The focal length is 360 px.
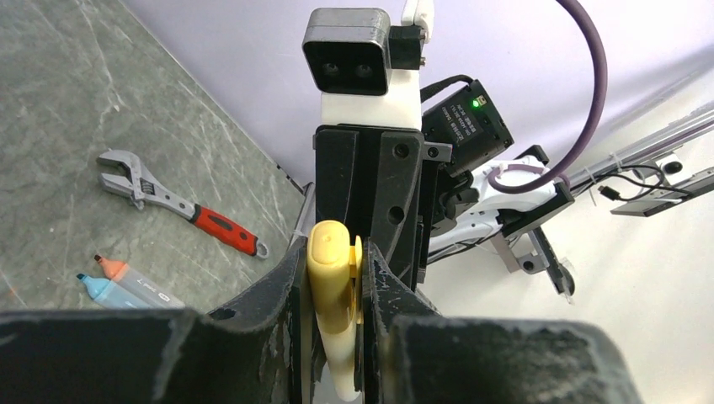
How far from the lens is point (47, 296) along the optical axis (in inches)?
12.19

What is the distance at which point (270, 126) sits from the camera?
0.744 meters

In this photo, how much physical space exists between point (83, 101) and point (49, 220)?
17.2 centimetres

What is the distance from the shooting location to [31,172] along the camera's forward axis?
34.7cm

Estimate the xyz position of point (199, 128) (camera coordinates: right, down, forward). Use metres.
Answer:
(-0.254, -0.124, 0.589)

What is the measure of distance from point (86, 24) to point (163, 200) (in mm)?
284

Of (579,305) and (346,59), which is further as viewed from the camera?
(579,305)

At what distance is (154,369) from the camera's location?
0.110 ft

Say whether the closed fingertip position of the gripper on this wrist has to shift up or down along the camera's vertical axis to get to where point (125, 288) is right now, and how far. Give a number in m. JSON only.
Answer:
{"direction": "down", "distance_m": 0.065}

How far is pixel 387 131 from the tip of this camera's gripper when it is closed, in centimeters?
7.5

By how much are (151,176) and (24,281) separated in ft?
0.581

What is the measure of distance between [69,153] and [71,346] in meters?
0.459

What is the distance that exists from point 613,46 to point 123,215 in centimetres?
82.2

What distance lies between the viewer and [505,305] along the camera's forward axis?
116.2 cm

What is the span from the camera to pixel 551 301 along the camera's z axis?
1.149 metres

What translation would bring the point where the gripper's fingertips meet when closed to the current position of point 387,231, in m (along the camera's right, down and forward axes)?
(0.022, -0.004, 0.031)

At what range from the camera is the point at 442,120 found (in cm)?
26.2

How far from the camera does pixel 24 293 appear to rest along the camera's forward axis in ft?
0.978

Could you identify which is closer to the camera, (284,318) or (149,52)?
(284,318)

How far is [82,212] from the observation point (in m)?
0.368

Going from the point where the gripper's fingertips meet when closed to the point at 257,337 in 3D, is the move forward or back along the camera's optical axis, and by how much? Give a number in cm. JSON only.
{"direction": "back", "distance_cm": 9.4}

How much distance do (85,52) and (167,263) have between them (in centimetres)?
30.4

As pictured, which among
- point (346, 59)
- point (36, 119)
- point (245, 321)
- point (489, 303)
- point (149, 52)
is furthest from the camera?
point (489, 303)

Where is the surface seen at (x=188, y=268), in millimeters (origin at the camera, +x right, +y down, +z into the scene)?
(-204, 77, 440)

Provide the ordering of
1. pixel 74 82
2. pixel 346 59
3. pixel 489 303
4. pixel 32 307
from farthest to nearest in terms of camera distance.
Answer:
pixel 489 303 > pixel 74 82 > pixel 32 307 > pixel 346 59

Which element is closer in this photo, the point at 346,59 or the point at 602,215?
the point at 346,59

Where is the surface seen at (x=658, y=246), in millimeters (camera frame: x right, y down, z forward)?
(866, 120, 1028)
